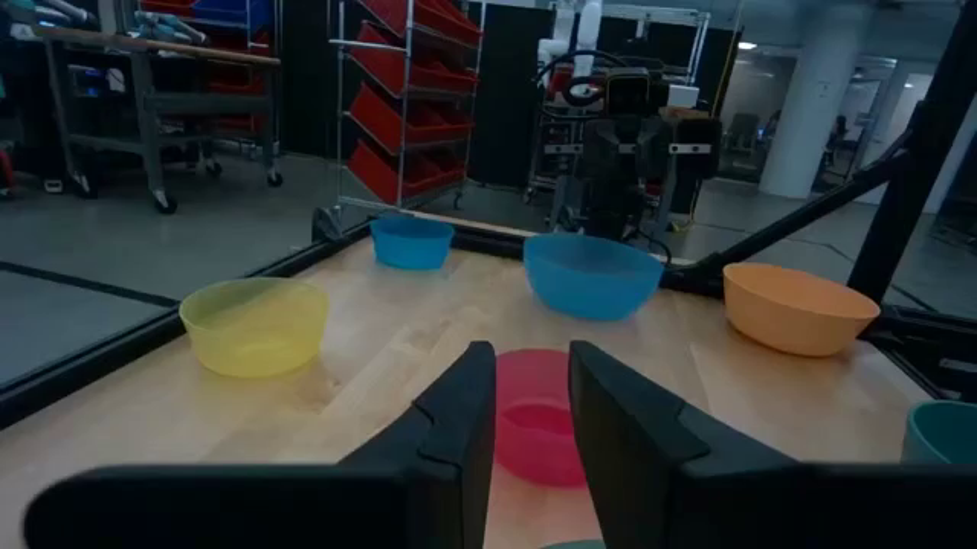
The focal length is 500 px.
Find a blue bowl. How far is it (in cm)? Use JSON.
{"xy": [596, 276], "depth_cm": 55.2}
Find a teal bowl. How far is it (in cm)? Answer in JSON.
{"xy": [941, 424], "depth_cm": 35.0}
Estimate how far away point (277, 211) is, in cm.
345.8
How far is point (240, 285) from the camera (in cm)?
46.9
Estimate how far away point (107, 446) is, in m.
0.317
